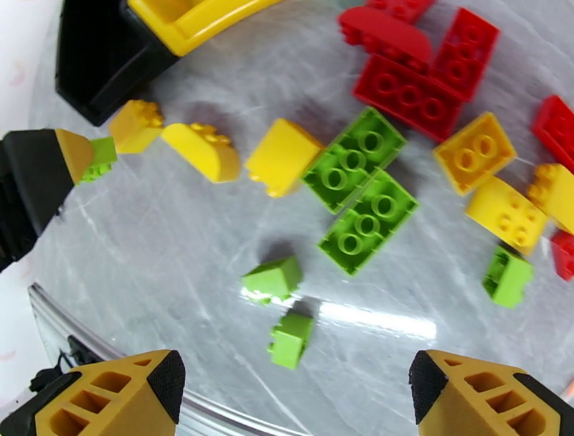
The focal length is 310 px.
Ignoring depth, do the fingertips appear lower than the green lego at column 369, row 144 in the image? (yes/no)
yes
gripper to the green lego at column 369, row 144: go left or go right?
right
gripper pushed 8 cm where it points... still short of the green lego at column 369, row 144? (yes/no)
yes
